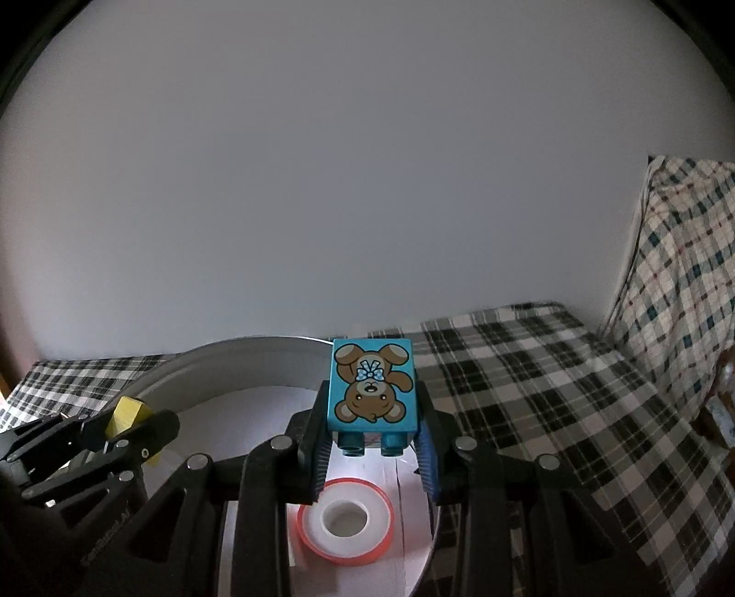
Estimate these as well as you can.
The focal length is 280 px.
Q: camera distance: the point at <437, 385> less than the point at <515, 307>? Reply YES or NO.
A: YES
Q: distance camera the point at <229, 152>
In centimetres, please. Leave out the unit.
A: 24.1
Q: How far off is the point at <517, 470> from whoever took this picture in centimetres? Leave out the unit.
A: 6.5
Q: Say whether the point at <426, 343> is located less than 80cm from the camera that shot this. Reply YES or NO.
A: YES
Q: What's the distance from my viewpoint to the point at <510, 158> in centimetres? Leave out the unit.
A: 27.3
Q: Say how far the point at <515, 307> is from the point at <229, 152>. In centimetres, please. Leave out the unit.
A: 41.8
